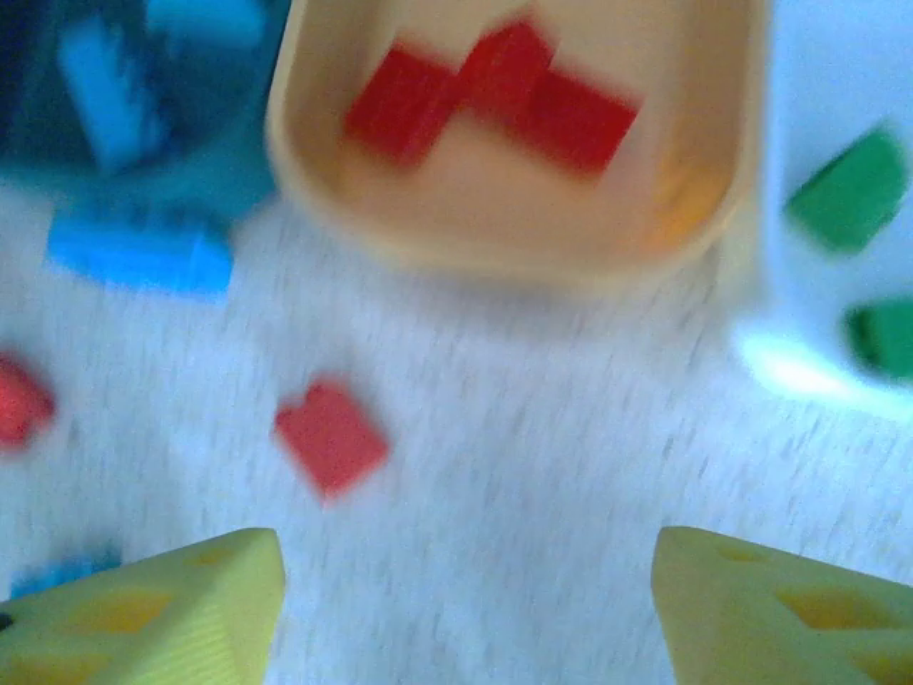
Which of the red lego near (328, 434) or the teal container near (214, 89) is the shorter distance from the camera? The red lego is closer to the camera.
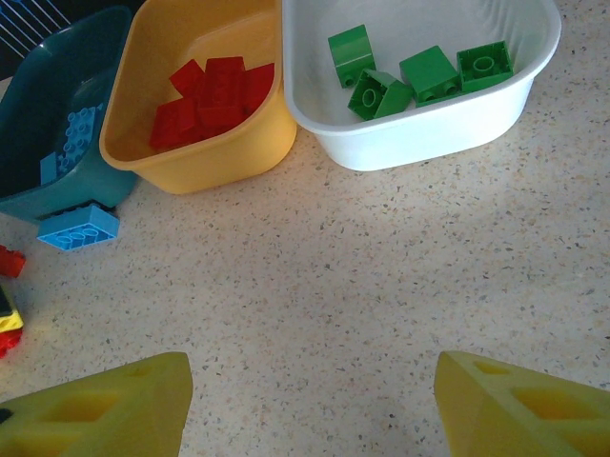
Which of the white tub near (403, 28) or the yellow tub near (172, 32) is the shorter distance from the camera? The white tub is closer to the camera.
